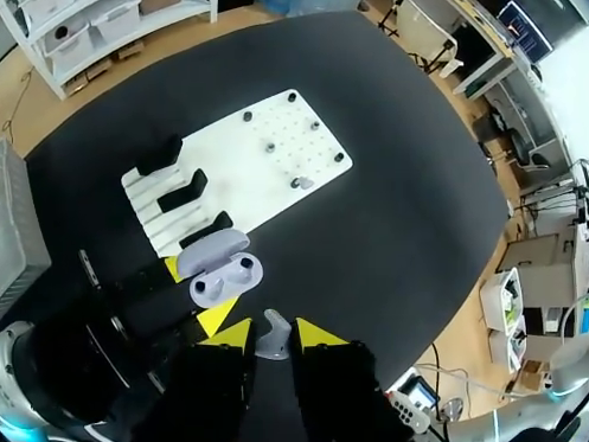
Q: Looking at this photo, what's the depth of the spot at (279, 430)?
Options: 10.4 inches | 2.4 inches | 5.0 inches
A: 10.4 inches
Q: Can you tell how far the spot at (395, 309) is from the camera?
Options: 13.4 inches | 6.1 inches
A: 13.4 inches
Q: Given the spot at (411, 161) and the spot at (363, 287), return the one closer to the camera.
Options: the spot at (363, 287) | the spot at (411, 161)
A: the spot at (363, 287)
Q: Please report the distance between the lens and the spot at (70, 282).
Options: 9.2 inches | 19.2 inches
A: 9.2 inches
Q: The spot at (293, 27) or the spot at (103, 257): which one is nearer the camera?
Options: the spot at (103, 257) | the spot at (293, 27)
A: the spot at (103, 257)
